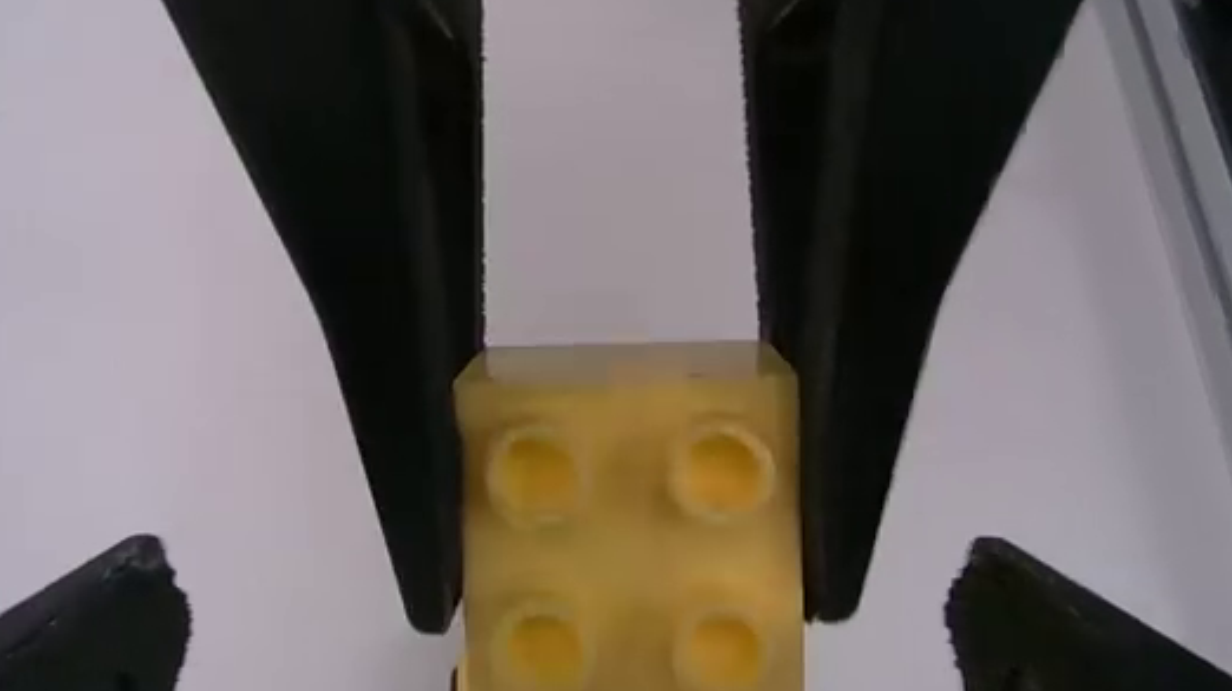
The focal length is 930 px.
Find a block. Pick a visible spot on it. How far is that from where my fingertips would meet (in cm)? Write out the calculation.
Where the fingertips would meet: at (560, 590), depth: about 9.5 cm
Block: at (631, 564), depth: about 8.3 cm
Forward = object depth - fingertip depth = 8.3 - 9.5 = -1.2 cm
Right of the fingertips: about 0.6 cm
Down from the fingertips: about -0.6 cm
Distance = sqrt(forward^2 + right^2 + down^2) = sqrt((-1.2)^2 + 0.6^2 + (-0.6)^2) = 1.5 cm
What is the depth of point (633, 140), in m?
0.372
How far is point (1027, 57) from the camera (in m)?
0.064
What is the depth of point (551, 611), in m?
0.082
